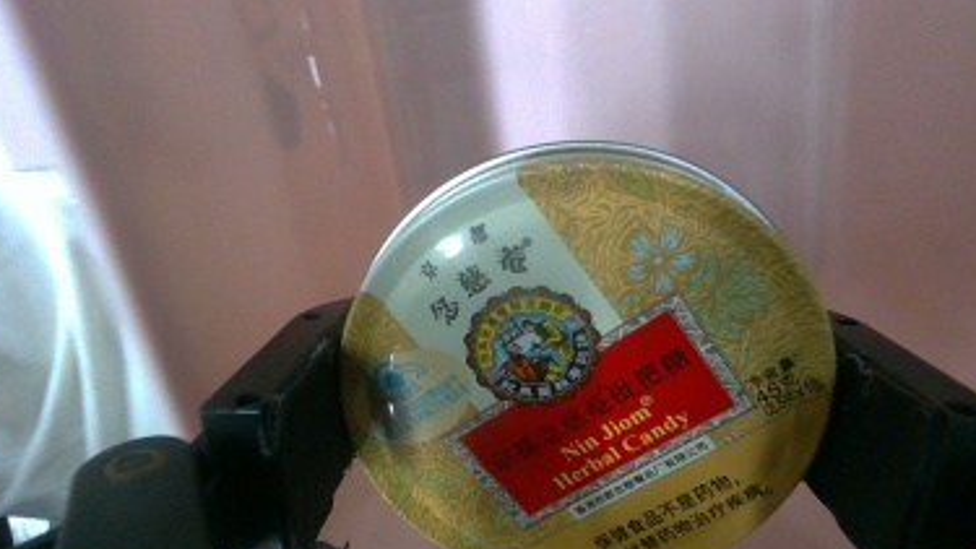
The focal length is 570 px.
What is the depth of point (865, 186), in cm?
18.2
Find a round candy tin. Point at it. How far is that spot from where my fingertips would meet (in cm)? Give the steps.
Where the fingertips would meet: pixel (556, 342), depth ~ 11.2 cm
Round candy tin: pixel (592, 349), depth ~ 7.8 cm
Ahead = object depth - fingertip depth = 7.8 - 11.2 = -3.4 cm
Right of the fingertips ~ 0.2 cm
Down from the fingertips ~ -0.1 cm
Distance = sqrt(ahead**2 + right**2 + down**2) = sqrt((-3.4)**2 + 0.2**2 + (-0.1)**2) = 3.4 cm
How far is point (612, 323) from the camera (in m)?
0.076
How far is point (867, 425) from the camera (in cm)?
7.6
